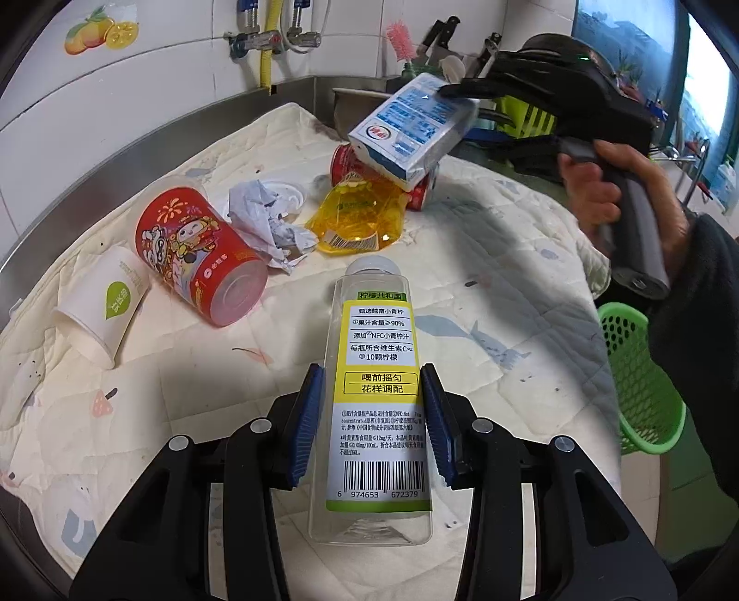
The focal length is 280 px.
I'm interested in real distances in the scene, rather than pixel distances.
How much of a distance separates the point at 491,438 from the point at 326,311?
159mm

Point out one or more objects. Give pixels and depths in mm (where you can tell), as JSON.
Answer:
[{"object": "red can", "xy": [344, 162], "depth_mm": 276}, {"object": "carton", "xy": [411, 130], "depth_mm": 201}, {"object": "quilted cloth", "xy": [508, 259], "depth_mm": 271}, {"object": "red printed cup", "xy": [199, 259], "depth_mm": 157}, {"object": "yellow plastic wrapper", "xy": [360, 222], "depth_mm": 235}, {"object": "green mesh basket", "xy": [642, 370]}]

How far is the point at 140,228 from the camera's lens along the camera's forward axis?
0.161 meters

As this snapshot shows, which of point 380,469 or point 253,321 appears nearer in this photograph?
point 380,469

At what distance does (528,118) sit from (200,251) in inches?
22.76

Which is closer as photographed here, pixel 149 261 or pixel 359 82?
pixel 149 261

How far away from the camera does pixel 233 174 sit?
1.115ft

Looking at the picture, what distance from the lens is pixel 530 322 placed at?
21.8cm

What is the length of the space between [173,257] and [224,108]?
0.290m

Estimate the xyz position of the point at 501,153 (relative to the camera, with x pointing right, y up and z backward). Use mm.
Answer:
(124, 139, -227)

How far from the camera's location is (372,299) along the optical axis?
0.133 m

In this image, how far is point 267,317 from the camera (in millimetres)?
201

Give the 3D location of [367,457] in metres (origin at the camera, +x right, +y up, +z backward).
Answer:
(-0.002, -0.056, -0.089)

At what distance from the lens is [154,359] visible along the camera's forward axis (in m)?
0.163

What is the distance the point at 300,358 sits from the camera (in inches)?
7.19

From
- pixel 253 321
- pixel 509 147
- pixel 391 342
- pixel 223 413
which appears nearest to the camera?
pixel 391 342

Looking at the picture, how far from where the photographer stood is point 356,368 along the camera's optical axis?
11.0 cm

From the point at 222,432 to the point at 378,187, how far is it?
0.222m
